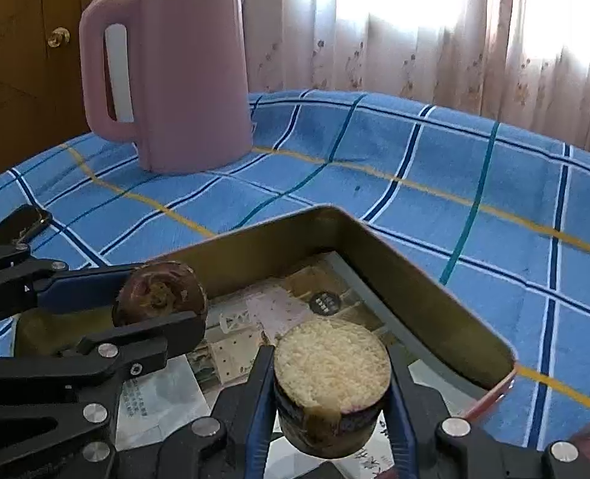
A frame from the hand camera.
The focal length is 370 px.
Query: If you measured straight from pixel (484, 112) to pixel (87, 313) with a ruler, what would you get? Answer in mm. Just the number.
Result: 1464
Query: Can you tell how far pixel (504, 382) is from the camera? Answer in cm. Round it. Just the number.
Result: 11
